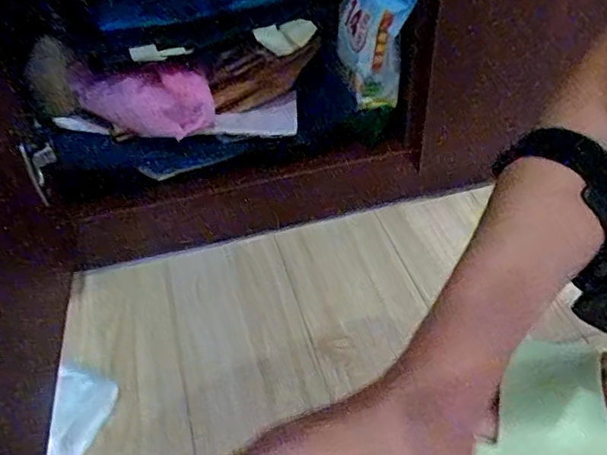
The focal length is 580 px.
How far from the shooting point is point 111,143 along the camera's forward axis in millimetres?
567

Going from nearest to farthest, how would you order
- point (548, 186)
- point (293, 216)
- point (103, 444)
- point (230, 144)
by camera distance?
point (548, 186) → point (103, 444) → point (230, 144) → point (293, 216)

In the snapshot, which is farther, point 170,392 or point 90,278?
point 90,278

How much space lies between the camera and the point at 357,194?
26.36 inches

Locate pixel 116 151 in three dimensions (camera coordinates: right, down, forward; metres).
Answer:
(-0.186, -0.076, 0.573)

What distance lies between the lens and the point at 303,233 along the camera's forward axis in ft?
2.197

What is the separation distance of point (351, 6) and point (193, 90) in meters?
0.182

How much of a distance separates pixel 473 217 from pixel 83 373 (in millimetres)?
456

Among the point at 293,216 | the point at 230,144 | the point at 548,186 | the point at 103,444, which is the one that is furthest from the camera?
the point at 293,216

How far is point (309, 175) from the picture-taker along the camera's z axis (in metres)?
0.632

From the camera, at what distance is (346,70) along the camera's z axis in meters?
0.613

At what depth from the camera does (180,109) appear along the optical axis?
1.833 ft

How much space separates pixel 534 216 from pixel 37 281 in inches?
20.25

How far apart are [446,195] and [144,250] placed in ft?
1.180

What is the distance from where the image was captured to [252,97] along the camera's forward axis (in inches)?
24.57

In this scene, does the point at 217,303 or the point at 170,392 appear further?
the point at 217,303

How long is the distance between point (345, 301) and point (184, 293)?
179 millimetres

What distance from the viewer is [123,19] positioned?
0.536m

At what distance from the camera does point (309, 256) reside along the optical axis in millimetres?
665

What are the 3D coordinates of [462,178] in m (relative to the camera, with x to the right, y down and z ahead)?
(0.190, -0.059, 0.687)

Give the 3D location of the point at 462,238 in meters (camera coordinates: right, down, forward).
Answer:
(0.186, 0.013, 0.675)

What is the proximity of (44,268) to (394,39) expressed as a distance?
42.3 cm
